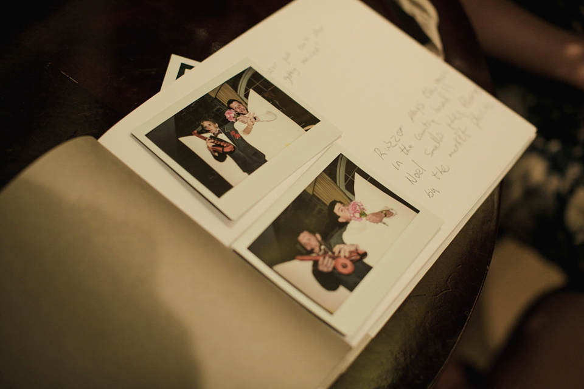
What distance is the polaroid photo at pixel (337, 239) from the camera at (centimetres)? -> The polaroid photo at pixel (337, 239) sits about 25.2 cm away.
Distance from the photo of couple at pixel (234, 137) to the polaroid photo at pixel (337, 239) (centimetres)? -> It's about 9.7 cm.
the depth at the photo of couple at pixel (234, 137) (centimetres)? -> The camera is 26.9 cm from the photo of couple at pixel (234, 137).
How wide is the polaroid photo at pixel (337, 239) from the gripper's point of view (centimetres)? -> Probably around 10.8 cm.
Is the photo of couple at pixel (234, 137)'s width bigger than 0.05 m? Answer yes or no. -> Yes
